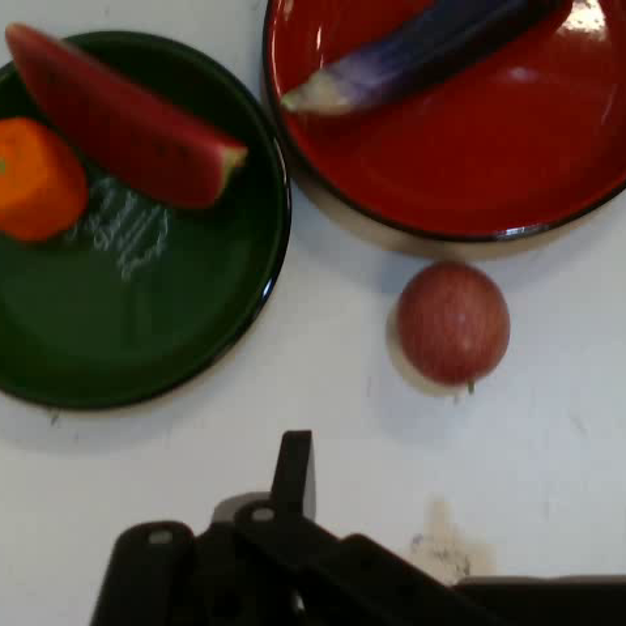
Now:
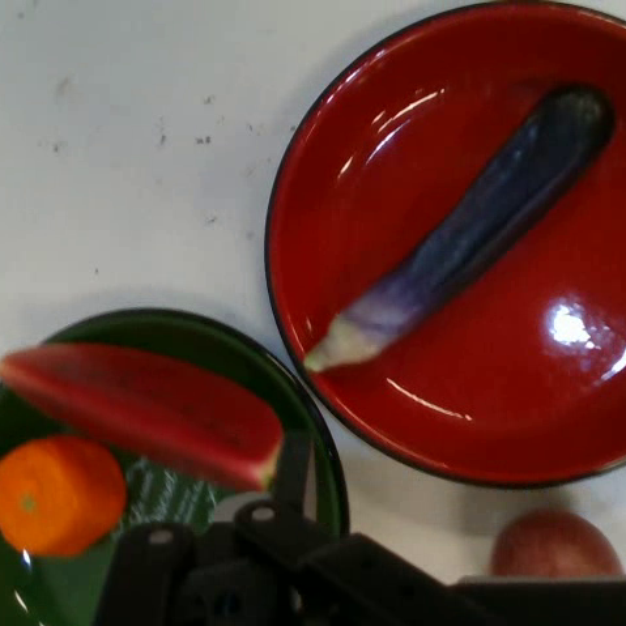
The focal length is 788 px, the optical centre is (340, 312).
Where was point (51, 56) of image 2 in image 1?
out of view
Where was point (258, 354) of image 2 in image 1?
[239, 91]
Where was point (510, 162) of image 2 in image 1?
out of view
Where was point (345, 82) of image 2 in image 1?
out of view
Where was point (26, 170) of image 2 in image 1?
out of view
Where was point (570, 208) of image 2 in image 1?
[538, 40]
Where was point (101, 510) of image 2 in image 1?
[63, 195]
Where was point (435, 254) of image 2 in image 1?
[417, 33]
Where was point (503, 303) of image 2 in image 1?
[463, 107]
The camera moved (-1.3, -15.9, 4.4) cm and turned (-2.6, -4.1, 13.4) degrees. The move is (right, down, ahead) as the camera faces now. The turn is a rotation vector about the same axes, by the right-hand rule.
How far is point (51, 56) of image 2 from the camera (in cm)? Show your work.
Same point in image 1: out of view, so can't triangulate
Estimated depth ≈ 50.4 cm
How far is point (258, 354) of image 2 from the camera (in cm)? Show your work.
Same point in image 1: (239, 91)
Lens distortion: small
Without the rotation = (239, 91) rotated by (2.6, 4.1, -13.4) degrees = (242, 78)
Disparity in y = 78 - 354 = -276 px
Pixels from centre = 78 - 312 = -234 px
Depth = (focal length * move down - pixels from centre * move ahead) / disparity = (788 * (-15.9) - (-234) * 4.4) / (-276) = (-12529.2 - (-1029.6)) / (-276) = -11499.6 / (-276) = 41.7 cm
